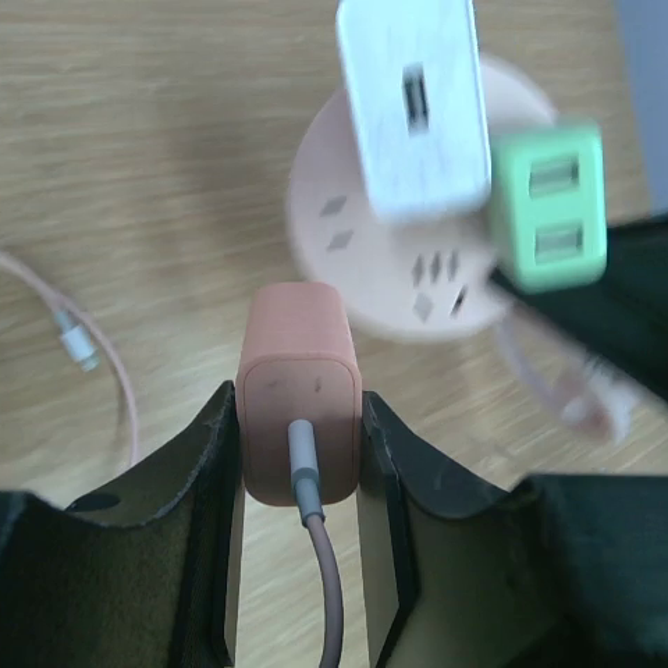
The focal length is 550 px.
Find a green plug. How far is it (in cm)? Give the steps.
Pixel: (550, 209)
Edge pixels: (490, 211), (604, 205)
Apparent size = sqrt((604 - 490)^2 + (211 - 205)^2) = 114 px
Real size: about 2.9 cm
Distance = focal length * real size / apparent size = 550 * 2.9 / 114 = 14.0 cm
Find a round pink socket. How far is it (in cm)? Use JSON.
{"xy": [427, 230], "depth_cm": 18.7}
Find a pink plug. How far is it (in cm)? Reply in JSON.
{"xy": [301, 365], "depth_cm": 11.6}
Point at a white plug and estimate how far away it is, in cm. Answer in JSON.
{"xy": [414, 105], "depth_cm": 13.0}
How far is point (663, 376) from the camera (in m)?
0.179
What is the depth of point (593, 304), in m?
0.178
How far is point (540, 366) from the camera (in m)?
0.411
